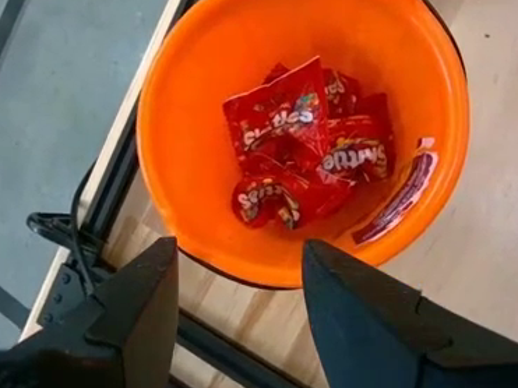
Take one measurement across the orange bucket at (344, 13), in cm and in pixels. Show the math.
Physical size: about 16.7 cm
Opposite edges: (141, 167), (463, 76)
Apparent size = sqrt((463 - 141)^2 + (167 - 76)^2) = 335 px
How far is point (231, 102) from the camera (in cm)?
31.3
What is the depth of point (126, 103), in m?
0.41
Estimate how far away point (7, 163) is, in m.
1.51
